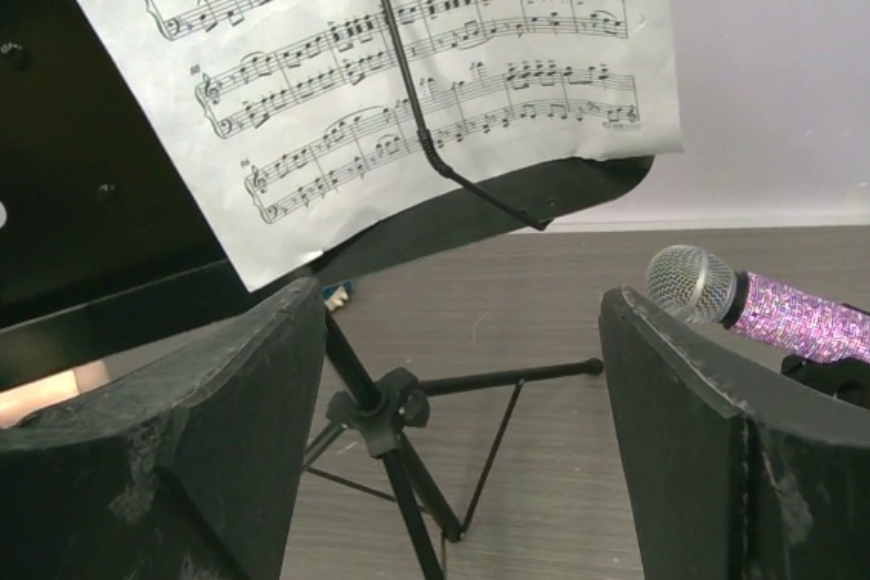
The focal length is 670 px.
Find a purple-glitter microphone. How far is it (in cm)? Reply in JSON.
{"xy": [850, 344], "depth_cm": 41.1}
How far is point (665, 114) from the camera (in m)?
0.26
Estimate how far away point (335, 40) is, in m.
0.26
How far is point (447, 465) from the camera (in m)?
0.69
